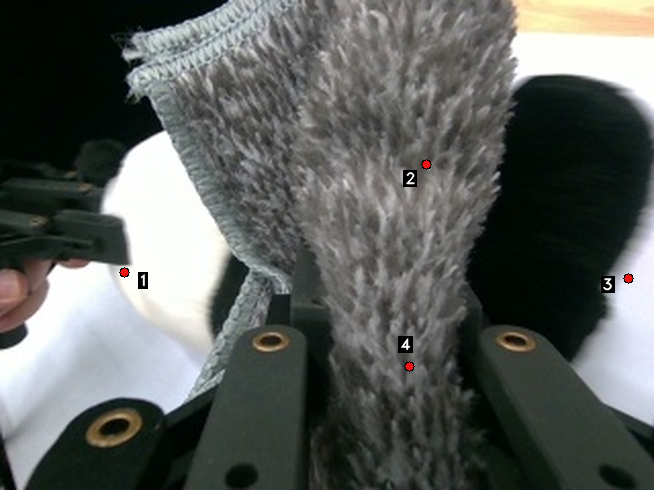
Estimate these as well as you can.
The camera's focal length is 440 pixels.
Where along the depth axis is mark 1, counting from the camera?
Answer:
22.2 centimetres
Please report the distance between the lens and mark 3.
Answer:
21.2 centimetres
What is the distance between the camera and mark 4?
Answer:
7.2 centimetres
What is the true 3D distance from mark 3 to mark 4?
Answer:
19.3 centimetres
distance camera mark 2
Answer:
7.7 centimetres
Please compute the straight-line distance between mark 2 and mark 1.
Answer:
18.9 centimetres
